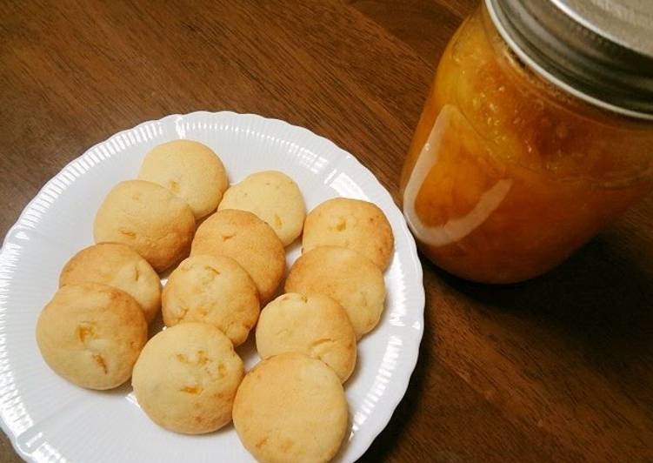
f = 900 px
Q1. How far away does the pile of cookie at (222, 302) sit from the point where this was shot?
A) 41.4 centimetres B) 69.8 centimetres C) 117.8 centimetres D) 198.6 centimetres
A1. A

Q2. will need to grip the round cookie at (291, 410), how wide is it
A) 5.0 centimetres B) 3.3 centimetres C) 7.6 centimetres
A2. A

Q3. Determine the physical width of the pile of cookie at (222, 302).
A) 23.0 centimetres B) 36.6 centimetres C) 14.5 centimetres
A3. C

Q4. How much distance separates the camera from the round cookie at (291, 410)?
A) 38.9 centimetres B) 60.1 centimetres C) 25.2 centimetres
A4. A

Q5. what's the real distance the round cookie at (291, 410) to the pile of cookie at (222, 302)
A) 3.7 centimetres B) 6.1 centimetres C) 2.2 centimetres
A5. B

